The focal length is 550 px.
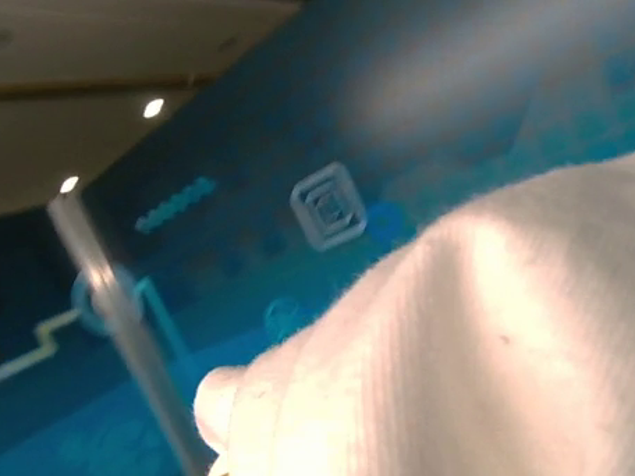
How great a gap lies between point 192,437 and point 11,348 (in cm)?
34.2

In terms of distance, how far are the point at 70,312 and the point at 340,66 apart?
2.017 ft

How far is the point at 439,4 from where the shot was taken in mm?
569

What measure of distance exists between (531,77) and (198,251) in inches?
21.16

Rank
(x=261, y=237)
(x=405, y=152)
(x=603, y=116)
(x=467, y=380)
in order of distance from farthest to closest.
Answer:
1. (x=261, y=237)
2. (x=405, y=152)
3. (x=603, y=116)
4. (x=467, y=380)

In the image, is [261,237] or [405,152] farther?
[261,237]

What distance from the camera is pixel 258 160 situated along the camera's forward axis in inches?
29.48

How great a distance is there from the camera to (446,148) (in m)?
0.604

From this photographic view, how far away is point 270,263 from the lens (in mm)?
788

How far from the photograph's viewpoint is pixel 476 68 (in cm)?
56.5

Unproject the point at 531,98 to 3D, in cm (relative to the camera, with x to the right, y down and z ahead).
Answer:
(21.1, -13.8, 54.3)

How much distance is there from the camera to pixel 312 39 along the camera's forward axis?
0.659 meters

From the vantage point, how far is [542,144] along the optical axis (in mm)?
548

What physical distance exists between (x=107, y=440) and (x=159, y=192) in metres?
0.422

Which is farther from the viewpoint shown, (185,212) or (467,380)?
(185,212)

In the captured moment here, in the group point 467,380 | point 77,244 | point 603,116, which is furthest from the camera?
point 77,244

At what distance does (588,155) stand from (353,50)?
279 mm

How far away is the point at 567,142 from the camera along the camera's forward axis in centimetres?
53.5

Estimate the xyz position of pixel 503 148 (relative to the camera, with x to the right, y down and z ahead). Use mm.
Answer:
(193, -93, 570)

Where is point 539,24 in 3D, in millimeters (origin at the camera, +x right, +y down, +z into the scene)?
(209, -201, 522)

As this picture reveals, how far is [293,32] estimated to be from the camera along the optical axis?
671mm

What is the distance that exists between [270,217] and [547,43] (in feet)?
1.322

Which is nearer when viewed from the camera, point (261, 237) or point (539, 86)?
point (539, 86)
